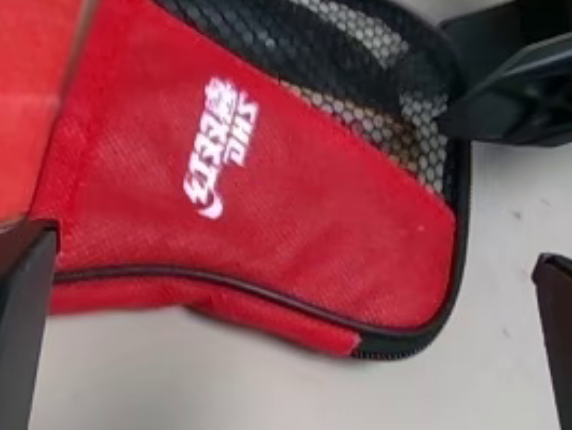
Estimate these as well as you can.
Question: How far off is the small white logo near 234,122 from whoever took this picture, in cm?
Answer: Approximately 23.6 centimetres.

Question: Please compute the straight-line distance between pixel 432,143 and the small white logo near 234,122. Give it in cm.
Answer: Best guess: 8.0 centimetres.

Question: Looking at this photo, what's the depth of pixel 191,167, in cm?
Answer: It's 22.3 centimetres away.

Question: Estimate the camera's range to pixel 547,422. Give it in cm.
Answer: Approximately 26.7 centimetres.

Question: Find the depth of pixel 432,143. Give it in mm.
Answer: Maybe 286 millimetres.

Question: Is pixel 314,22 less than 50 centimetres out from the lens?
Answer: Yep.

